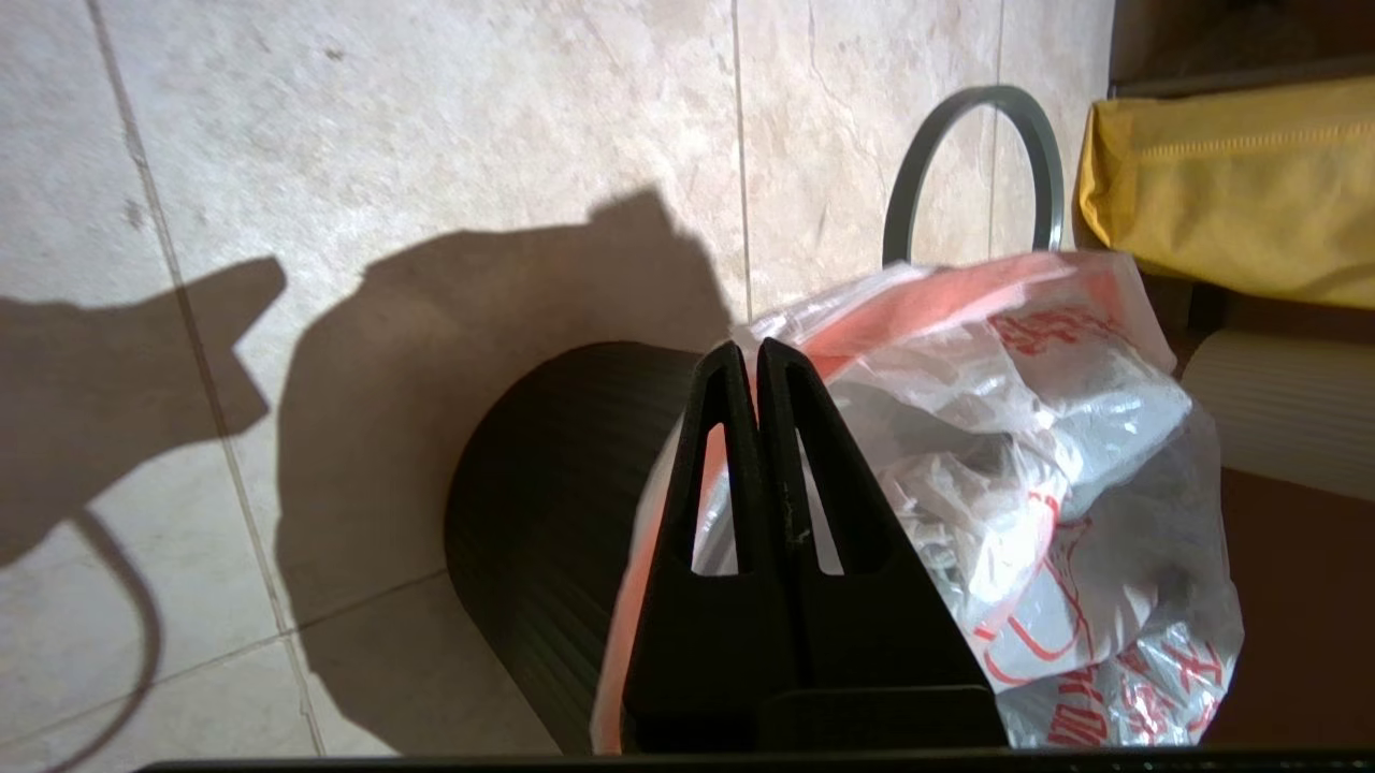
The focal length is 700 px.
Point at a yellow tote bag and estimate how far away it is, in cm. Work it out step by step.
Position in the image: (1229, 175)
Edge pixels: (1226, 95), (1226, 287)
Apparent span = 287 − 95 = 192 px
True span ≈ 17.5 cm
Distance = focal length × true span ÷ apparent span = 700 × 17.5 ÷ 192 = 63.8 cm
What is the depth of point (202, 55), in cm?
28.4
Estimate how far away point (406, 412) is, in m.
0.35
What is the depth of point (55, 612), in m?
0.28
